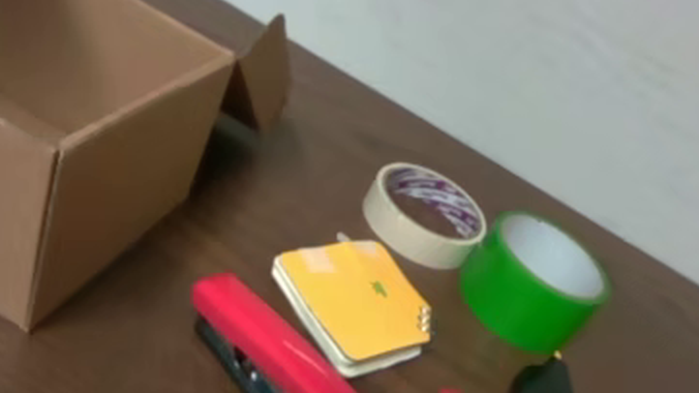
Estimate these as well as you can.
> Estimate how far from the lens the surface at (258, 242) is.
A: 38.0 cm
B: 24.9 cm
C: 58.0 cm
D: 16.3 cm
A
> Depth estimate for the surface at (72, 88), please.
A: 119.8 cm
B: 55.2 cm
C: 37.4 cm
D: 81.3 cm
C
> Depth to the surface at (632, 308), please.
A: 32.0 cm
B: 80.0 cm
C: 50.6 cm
D: 20.2 cm
C
> Please tell me the depth of the surface at (552, 171) as seen from the camera.
A: 155.8 cm
B: 249.8 cm
C: 97.2 cm
D: 60.6 cm
D
> How far away from the viewer does the surface at (574, 181) sit?
A: 14.0 cm
B: 6.8 cm
C: 29.1 cm
D: 60.2 cm
D
> How much more distant than the surface at (225, 386) is the surface at (421, 12)?
A: 47.3 cm
B: 30.0 cm
B
